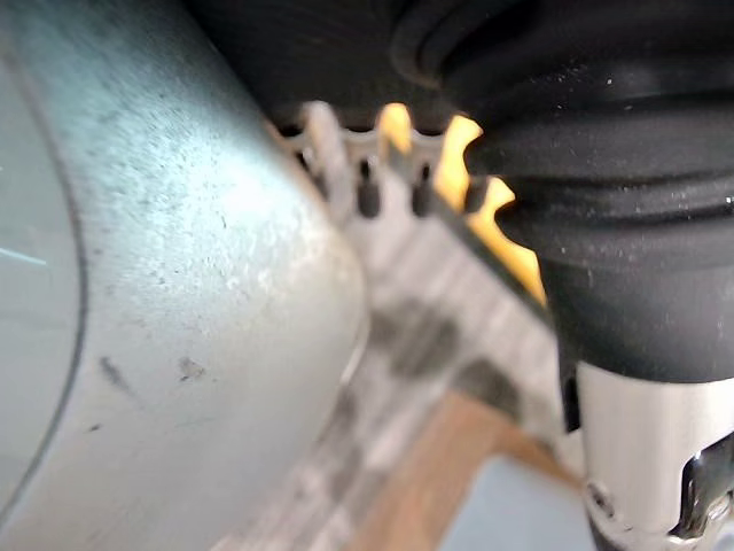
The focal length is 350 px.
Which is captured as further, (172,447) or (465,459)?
(465,459)

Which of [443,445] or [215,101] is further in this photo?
[443,445]

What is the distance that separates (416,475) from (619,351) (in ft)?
2.057

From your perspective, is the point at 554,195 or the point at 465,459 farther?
the point at 465,459

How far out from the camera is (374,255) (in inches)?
23.75

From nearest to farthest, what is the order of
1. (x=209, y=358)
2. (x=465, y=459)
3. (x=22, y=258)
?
(x=22, y=258), (x=209, y=358), (x=465, y=459)

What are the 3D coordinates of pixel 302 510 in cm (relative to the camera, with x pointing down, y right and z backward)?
(36.5, -12.4, -56.9)

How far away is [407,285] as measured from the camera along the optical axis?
629 millimetres

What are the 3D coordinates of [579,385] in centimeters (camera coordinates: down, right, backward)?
(2.3, 4.7, -8.1)

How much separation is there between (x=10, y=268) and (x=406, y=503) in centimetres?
65.5

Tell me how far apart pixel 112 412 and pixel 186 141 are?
0.190 feet

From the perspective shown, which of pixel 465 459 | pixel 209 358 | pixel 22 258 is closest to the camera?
pixel 22 258

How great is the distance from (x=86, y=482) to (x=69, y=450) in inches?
0.53

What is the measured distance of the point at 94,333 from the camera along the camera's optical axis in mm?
65

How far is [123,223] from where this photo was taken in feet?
0.217

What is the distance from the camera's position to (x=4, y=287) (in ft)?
0.189

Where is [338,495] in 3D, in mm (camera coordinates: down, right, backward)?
(355, -67, -592)

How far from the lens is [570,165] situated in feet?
0.181

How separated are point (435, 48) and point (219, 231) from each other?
0.060 m

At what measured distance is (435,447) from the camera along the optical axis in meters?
0.620

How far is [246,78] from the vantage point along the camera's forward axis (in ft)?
0.280

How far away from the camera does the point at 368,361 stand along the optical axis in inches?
23.80

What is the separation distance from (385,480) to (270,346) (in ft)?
2.011
